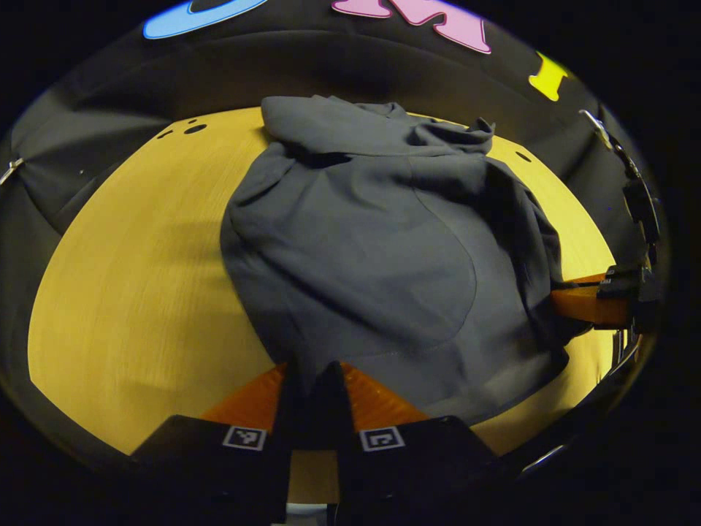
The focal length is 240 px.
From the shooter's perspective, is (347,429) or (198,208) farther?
(198,208)

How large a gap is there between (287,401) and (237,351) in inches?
2.59

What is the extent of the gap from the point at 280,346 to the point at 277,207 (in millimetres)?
138

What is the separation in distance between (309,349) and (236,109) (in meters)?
0.591

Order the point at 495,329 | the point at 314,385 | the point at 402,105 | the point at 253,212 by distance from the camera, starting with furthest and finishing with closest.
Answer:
the point at 402,105 → the point at 253,212 → the point at 495,329 → the point at 314,385

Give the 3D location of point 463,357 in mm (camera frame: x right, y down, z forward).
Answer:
(82, 73, 139)

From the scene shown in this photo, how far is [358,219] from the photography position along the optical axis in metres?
0.199

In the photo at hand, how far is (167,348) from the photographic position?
120 millimetres

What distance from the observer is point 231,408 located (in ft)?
0.233

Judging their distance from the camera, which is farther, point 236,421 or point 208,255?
point 208,255

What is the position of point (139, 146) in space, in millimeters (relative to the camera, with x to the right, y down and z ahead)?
(-522, -358, 340)

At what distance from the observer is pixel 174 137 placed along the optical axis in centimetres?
31.9

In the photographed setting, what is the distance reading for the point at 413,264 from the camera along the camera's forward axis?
0.583 feet

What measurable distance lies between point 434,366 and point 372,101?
57.3cm

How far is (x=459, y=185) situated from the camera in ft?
0.689

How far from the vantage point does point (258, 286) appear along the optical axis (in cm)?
15.7

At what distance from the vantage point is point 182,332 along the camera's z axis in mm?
130

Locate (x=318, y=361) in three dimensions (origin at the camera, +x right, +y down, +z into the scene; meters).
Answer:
(-0.018, 0.067, 0.129)

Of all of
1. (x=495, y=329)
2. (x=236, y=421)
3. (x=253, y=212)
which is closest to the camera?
(x=236, y=421)

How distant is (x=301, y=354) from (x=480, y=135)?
409 millimetres

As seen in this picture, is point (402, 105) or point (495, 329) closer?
point (495, 329)

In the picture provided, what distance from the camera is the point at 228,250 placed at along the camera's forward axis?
0.172m

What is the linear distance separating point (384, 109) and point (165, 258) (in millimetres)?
499
